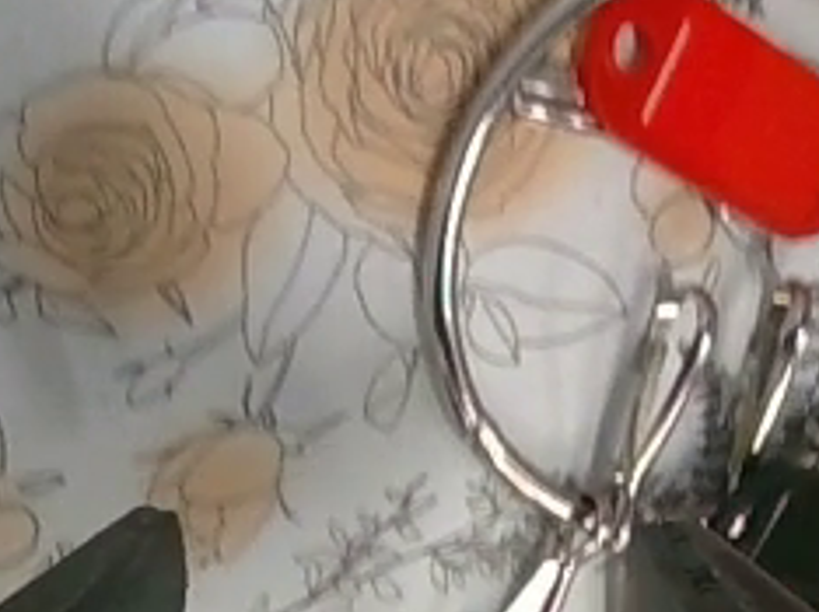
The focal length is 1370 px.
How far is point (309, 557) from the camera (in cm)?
17.6
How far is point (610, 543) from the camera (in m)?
0.197
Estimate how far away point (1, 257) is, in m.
0.148
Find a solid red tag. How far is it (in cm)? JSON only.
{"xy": [719, 110], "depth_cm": 17.7}
